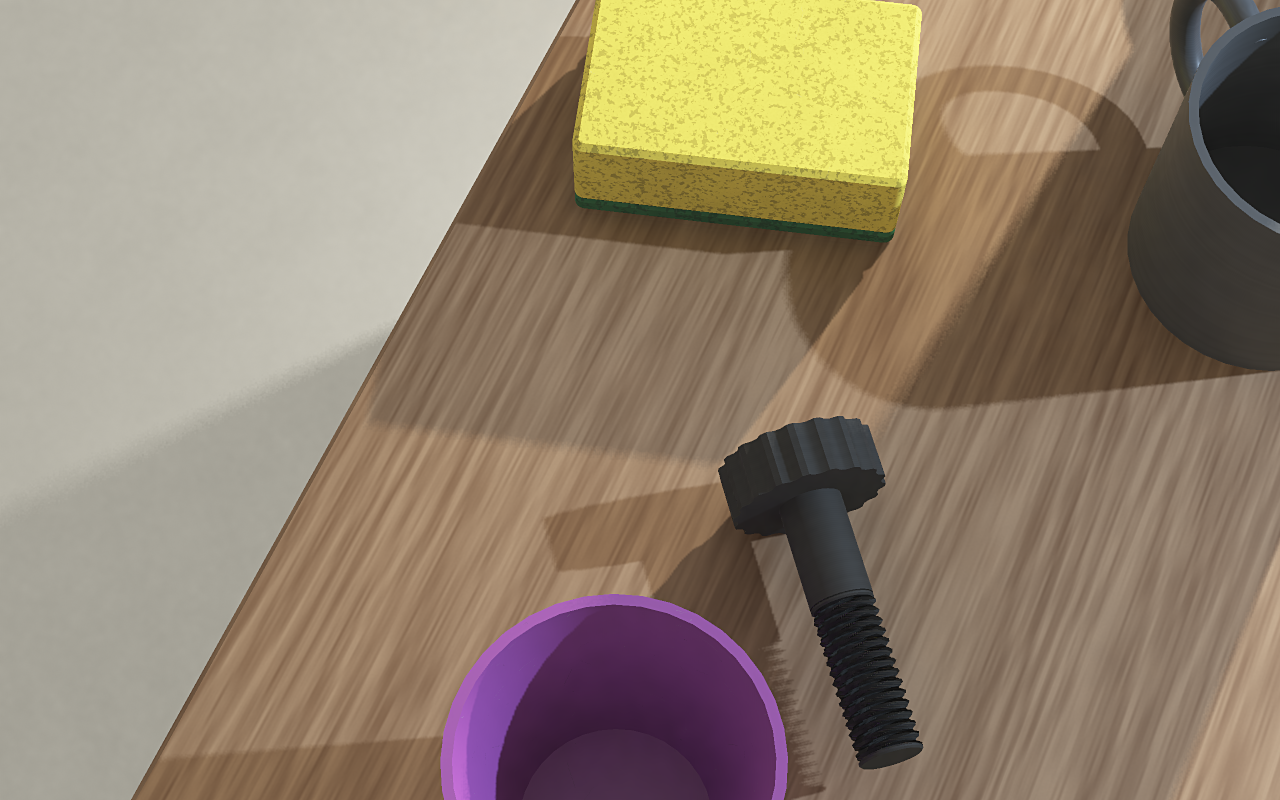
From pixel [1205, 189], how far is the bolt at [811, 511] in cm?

15.0 cm.

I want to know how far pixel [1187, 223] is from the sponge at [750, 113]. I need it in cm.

14.0 cm.

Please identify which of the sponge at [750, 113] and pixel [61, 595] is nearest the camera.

The sponge at [750, 113].

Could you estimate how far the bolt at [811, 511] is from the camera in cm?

61.4 cm.

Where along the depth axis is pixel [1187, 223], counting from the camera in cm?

63.0 cm.

